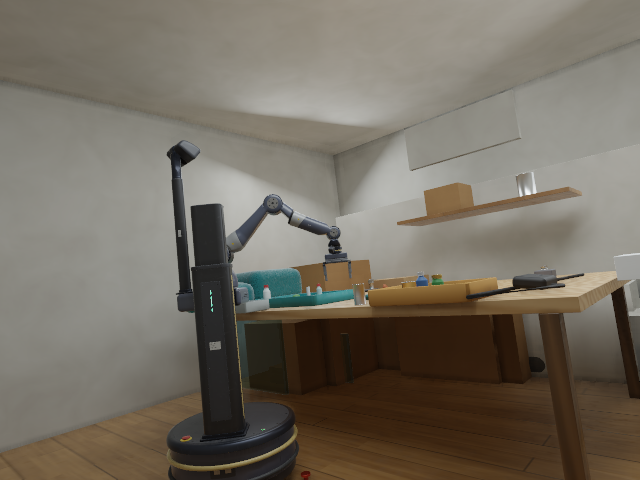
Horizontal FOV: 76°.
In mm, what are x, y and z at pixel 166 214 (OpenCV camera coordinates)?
(-1365, -227, 3650)

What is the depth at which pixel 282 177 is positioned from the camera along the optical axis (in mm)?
4767

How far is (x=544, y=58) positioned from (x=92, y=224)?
12.907 feet

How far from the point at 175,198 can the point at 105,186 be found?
1743 mm

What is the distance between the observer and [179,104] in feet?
11.682

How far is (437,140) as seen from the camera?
12.192 feet

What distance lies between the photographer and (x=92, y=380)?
9.948 ft

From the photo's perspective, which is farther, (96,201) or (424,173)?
(424,173)

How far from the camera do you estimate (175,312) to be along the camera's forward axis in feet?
11.737

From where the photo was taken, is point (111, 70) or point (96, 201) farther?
point (96, 201)

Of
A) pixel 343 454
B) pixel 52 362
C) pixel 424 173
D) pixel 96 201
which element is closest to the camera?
pixel 343 454

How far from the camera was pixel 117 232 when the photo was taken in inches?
130.67

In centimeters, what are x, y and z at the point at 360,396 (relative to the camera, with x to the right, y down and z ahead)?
(29.1, 112.4, 294.7)

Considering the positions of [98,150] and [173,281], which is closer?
[98,150]

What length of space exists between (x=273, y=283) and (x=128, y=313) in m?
1.258

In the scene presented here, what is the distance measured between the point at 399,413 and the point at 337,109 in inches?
110.88

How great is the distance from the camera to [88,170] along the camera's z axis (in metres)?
3.227

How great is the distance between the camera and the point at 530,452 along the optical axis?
5.967 feet

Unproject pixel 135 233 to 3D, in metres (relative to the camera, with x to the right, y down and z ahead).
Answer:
(-1.539, -0.054, 3.424)

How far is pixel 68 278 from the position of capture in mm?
3016

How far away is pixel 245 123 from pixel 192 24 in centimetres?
161.2

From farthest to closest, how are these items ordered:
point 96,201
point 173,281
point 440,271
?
point 440,271
point 173,281
point 96,201

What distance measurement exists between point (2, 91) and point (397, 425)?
3.440m
